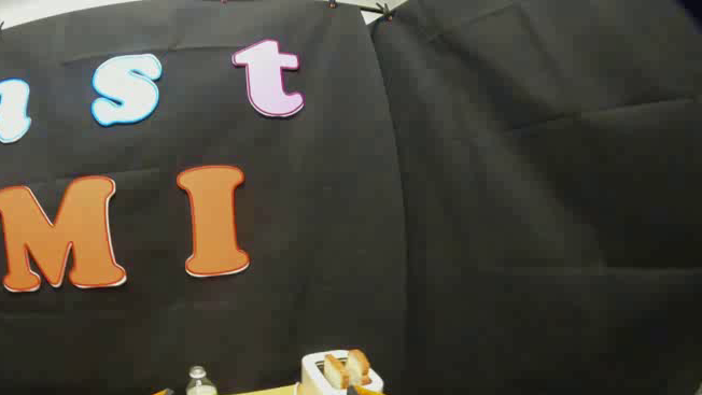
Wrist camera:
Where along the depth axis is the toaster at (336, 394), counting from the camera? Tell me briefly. The distance from the camera to the toaster at (336, 394) is 50.9 centimeters.
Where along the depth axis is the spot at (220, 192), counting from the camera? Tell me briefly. The distance from the camera to the spot at (220, 192) is 80.9 centimeters.
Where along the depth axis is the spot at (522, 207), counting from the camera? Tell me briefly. The distance from the camera to the spot at (522, 207) is 77.1 centimeters.
